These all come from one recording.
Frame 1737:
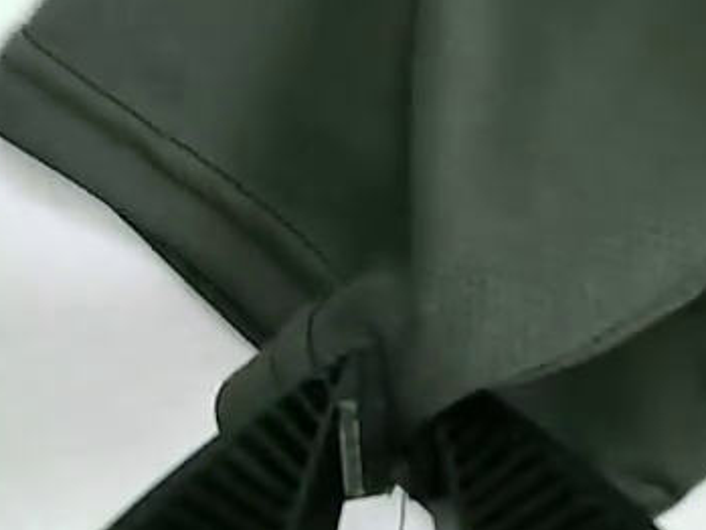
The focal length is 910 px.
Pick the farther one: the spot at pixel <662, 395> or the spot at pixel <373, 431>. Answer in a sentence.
Of the two, the spot at pixel <662, 395> and the spot at pixel <373, 431>, the farther is the spot at pixel <662, 395>.
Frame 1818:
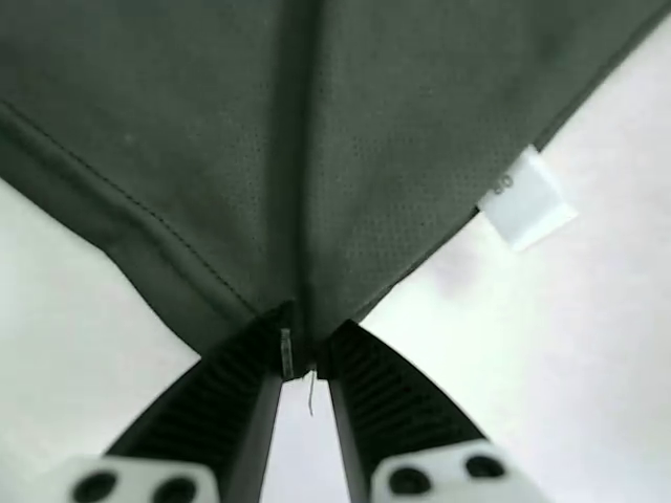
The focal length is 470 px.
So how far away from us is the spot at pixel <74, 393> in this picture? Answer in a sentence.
The distance from the camera to the spot at pixel <74, 393> is 6.2 inches.
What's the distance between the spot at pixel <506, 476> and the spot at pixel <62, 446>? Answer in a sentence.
The direct distance between the spot at pixel <506, 476> and the spot at pixel <62, 446> works out to 6.1 inches.
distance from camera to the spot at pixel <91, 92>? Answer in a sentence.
The camera is separated from the spot at pixel <91, 92> by 5.1 inches.
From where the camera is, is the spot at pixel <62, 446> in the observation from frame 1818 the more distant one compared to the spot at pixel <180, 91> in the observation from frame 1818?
yes
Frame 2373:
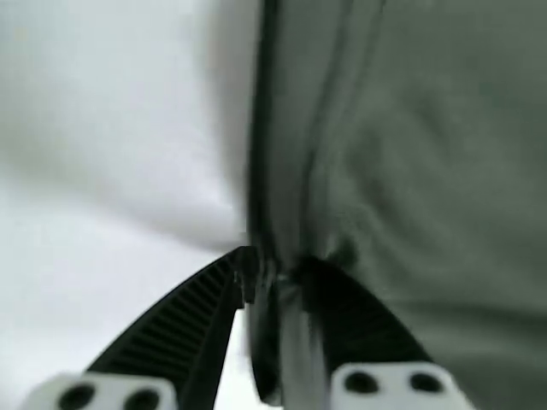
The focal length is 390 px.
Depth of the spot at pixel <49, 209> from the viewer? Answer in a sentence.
The scene depth at the spot at pixel <49, 209> is 4.1 inches.
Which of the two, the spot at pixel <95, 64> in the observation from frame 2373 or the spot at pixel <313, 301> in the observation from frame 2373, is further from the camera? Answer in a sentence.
As for the spot at pixel <95, 64> in the observation from frame 2373 and the spot at pixel <313, 301> in the observation from frame 2373, the farther away is the spot at pixel <313, 301> in the observation from frame 2373.
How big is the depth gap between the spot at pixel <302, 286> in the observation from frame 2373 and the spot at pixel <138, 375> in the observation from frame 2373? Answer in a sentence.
Measured from the camera, the spot at pixel <302, 286> in the observation from frame 2373 sits behind the spot at pixel <138, 375> in the observation from frame 2373 by 1.3 inches.
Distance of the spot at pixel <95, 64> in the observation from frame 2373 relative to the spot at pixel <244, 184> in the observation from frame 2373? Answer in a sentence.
The vector from the spot at pixel <244, 184> in the observation from frame 2373 to the spot at pixel <95, 64> in the observation from frame 2373 has a length of 1.7 inches.
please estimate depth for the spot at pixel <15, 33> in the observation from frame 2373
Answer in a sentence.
Looking through the camera, the spot at pixel <15, 33> in the observation from frame 2373 is about 3.1 inches away.
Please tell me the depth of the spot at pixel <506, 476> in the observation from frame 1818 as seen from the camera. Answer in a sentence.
The camera's distance to the spot at pixel <506, 476> in the observation from frame 1818 comes out to 2.9 inches.
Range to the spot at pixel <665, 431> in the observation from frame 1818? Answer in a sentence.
The spot at pixel <665, 431> in the observation from frame 1818 appears at a camera distance of 5.8 inches.
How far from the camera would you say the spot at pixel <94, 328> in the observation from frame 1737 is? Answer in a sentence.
From where the picture was taken, the spot at pixel <94, 328> in the observation from frame 1737 is about 8.0 inches away.
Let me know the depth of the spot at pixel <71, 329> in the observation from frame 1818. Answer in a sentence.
The distance between the lens and the spot at pixel <71, 329> in the observation from frame 1818 is 5.9 inches.
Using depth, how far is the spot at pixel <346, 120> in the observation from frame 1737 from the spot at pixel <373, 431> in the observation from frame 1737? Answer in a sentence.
The straight-line distance between the spot at pixel <346, 120> in the observation from frame 1737 and the spot at pixel <373, 431> in the observation from frame 1737 is 3.1 inches.
